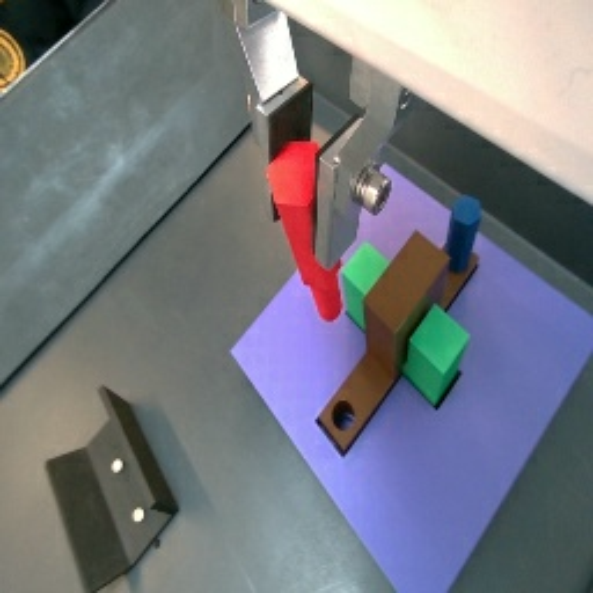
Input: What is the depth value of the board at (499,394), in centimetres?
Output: around 29.0 centimetres
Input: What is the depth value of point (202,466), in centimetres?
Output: around 37.6 centimetres
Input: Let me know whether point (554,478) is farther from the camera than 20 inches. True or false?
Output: false
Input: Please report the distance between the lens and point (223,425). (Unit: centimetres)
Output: around 38.8 centimetres
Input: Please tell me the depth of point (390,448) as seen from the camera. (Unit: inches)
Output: around 11.5 inches
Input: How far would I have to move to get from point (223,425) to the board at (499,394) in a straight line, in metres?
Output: around 0.264 metres
